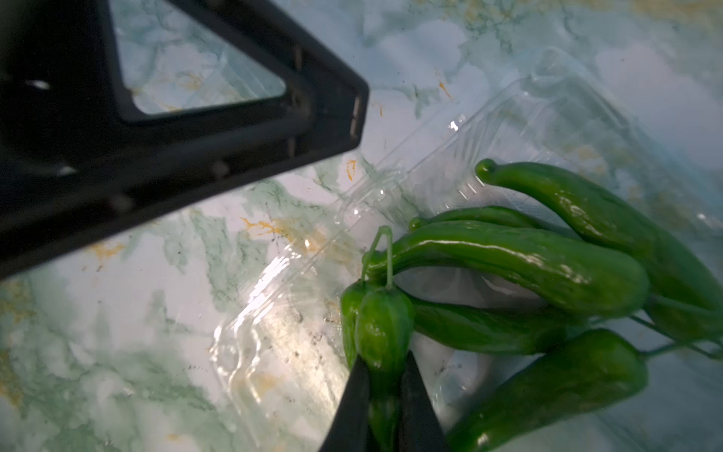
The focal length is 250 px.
Seen from the camera, pixel (424, 179) lies at a depth of 147 millimetres.
The distance between the lens and pixel (125, 299) is 159 millimetres.
From the lens, pixel (638, 23) is about 144 millimetres away.
